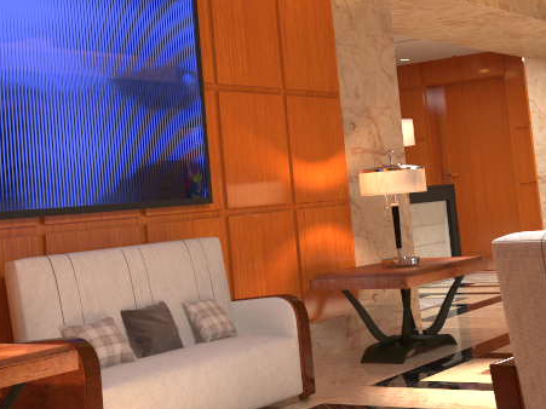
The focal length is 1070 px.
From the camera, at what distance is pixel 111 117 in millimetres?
5883

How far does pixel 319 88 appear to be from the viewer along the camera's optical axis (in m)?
7.86

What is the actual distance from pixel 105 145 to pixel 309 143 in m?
2.20

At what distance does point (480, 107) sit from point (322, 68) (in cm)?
893

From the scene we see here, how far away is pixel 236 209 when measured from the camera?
6.94 metres

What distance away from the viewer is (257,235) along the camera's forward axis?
7070 mm

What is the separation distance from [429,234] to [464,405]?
7.32 metres

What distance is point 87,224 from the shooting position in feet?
19.0

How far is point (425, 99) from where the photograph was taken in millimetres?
16508

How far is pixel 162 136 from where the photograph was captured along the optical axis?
246 inches

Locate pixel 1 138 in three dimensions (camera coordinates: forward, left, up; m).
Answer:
(5.21, 1.33, 0.32)

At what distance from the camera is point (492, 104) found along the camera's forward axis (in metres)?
16.3

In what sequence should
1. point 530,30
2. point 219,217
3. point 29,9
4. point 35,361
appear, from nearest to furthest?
1. point 35,361
2. point 29,9
3. point 219,217
4. point 530,30

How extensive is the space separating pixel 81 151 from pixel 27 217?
0.53 metres

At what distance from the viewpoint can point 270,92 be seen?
7.36 meters

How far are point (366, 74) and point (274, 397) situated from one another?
3.53 metres

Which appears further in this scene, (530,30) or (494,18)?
(530,30)

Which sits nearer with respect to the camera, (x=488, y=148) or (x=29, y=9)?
(x=29, y=9)

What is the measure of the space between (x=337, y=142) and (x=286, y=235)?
40.1 inches

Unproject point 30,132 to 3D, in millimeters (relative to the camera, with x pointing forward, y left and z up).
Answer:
(5370, 1224, 361)

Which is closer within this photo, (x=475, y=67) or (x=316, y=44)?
(x=316, y=44)

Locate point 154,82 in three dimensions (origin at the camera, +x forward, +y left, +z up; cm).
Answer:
(621, 69, 71)

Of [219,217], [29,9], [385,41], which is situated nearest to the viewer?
[29,9]
